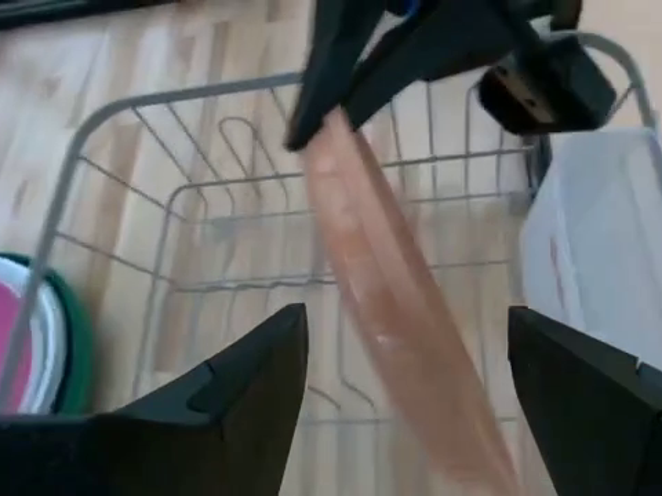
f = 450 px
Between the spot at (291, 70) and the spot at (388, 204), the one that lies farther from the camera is the spot at (291, 70).
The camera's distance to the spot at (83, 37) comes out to 61.4 cm.
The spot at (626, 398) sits 6.0 cm from the camera.
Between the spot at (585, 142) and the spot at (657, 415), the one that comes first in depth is the spot at (657, 415).
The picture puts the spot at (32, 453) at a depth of 3.7 cm.
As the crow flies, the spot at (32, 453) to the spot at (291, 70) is 51.2 cm.
